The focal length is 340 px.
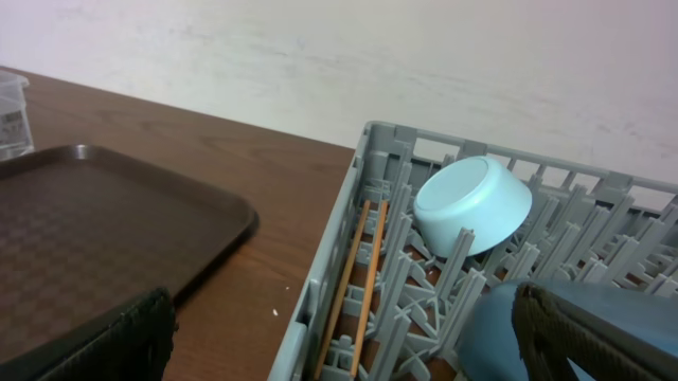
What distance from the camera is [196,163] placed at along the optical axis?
1.621 ft

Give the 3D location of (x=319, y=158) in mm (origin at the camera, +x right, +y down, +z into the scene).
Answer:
(-27, -51, 571)

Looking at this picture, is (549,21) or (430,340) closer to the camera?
(430,340)

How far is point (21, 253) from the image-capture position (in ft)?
1.002

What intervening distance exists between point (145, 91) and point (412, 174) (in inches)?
21.23

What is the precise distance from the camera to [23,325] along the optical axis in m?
0.250

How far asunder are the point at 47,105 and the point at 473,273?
715 mm

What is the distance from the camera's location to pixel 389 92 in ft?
1.840

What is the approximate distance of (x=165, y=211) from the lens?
38.7 cm

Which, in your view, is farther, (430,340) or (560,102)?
(560,102)

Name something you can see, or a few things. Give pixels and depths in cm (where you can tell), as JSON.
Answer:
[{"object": "chopsticks", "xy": [369, 285], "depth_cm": 30.9}, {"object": "plate", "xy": [509, 333]}, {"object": "rack", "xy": [350, 229]}, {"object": "bowl", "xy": [473, 204], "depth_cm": 30.6}]

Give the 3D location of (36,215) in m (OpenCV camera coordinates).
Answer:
(-0.307, 0.027, 0.349)

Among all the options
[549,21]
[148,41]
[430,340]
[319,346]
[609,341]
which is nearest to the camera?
[609,341]

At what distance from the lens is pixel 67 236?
0.330 meters

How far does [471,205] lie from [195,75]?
1.786 feet

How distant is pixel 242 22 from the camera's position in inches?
22.29

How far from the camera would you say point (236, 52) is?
590 mm

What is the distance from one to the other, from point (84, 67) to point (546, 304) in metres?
0.853
